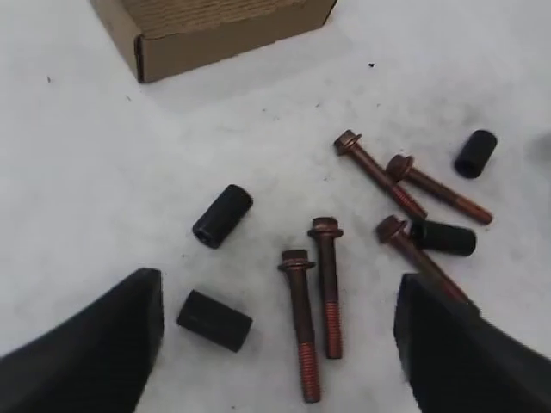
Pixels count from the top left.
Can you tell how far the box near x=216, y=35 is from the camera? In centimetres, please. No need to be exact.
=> about 26cm
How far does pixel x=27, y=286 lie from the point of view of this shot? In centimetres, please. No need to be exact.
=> about 20cm
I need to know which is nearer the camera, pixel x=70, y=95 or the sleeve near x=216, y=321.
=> the sleeve near x=216, y=321
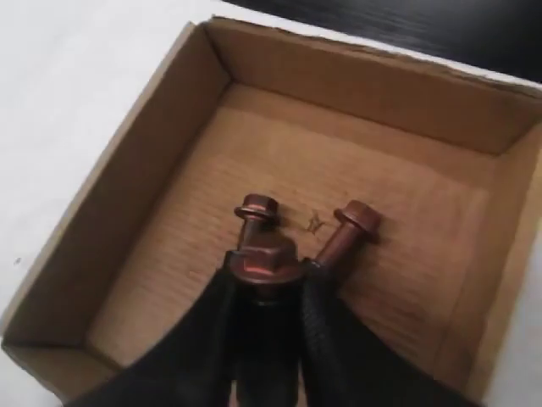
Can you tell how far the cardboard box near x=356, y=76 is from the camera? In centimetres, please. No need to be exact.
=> about 18cm
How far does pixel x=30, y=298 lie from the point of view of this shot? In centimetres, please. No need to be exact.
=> about 16cm
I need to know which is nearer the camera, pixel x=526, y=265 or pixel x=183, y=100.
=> pixel x=526, y=265
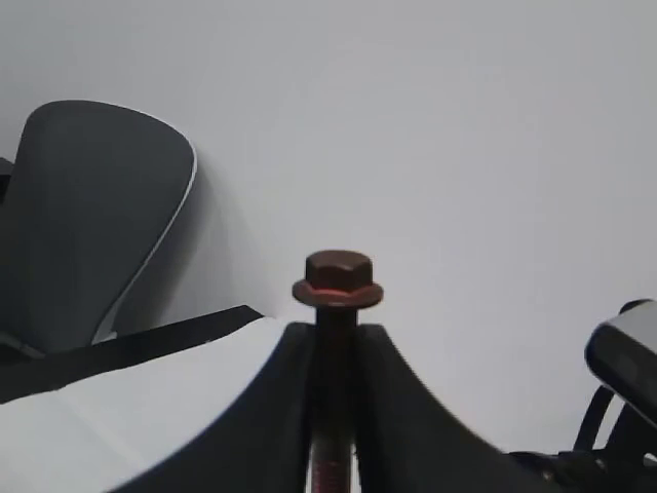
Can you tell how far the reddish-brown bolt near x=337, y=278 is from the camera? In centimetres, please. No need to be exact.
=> about 11cm
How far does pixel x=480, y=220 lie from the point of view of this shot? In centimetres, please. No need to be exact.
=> about 68cm
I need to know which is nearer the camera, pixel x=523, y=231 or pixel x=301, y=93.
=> pixel x=523, y=231
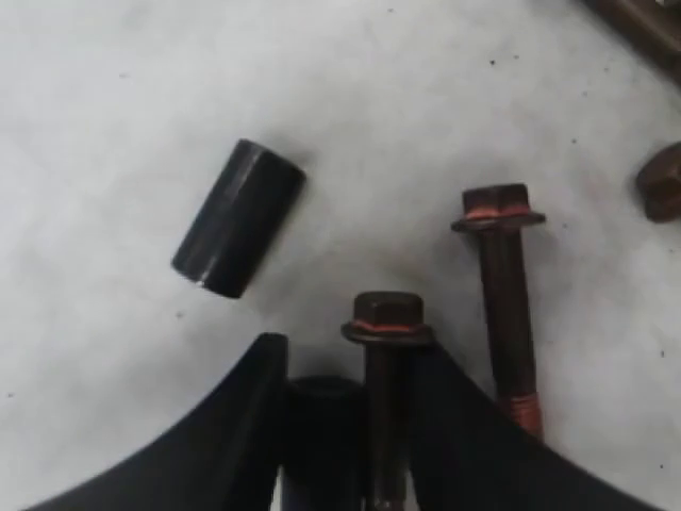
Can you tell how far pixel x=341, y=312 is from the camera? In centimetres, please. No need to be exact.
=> about 13cm
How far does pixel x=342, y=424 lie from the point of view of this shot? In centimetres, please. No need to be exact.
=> about 11cm
